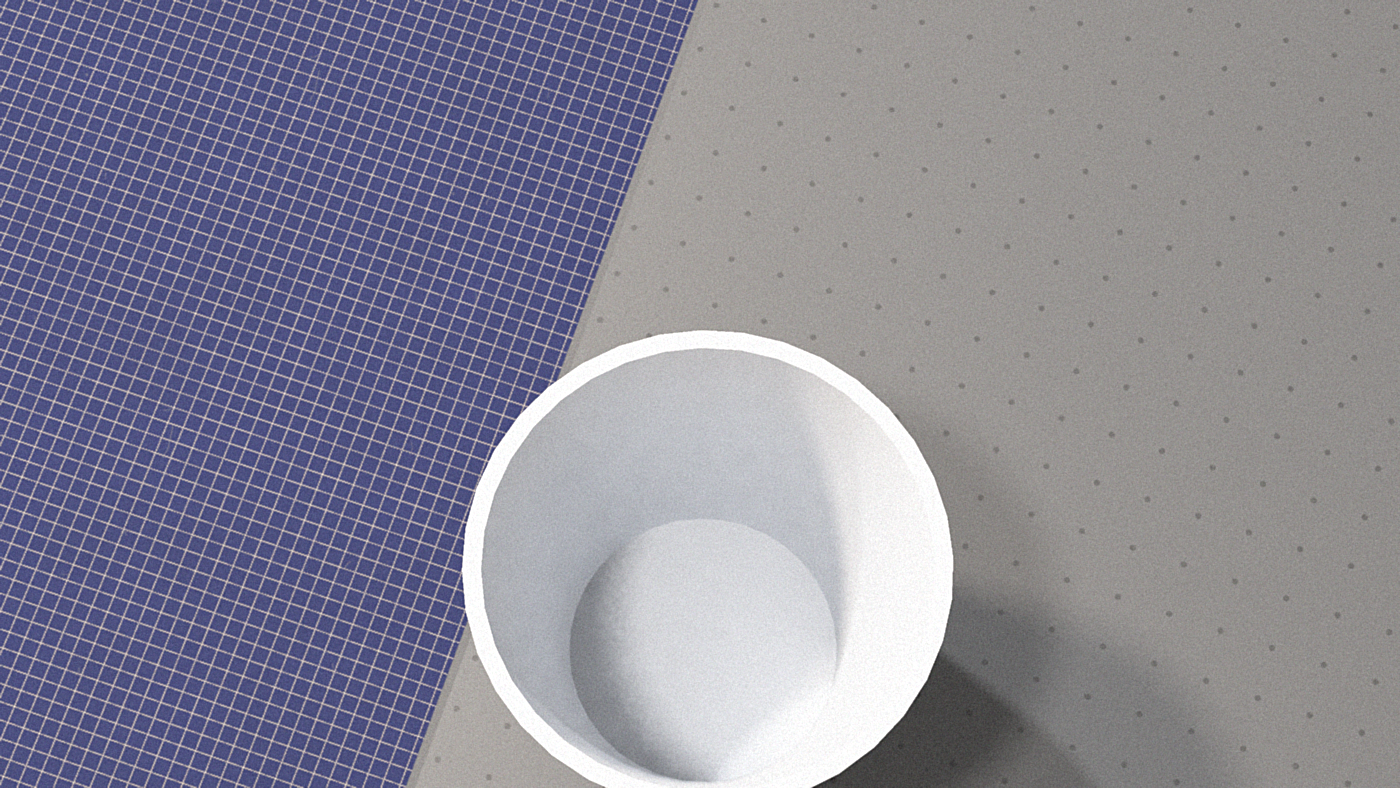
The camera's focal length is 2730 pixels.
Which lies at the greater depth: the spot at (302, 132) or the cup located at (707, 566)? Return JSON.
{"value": "spot at (302, 132)"}

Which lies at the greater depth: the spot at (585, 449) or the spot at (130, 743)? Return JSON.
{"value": "spot at (130, 743)"}

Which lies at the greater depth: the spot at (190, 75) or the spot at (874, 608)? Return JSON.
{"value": "spot at (190, 75)"}

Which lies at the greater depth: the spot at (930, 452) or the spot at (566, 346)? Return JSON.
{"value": "spot at (566, 346)"}

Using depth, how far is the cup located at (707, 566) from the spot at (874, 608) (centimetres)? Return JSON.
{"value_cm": 4.5}

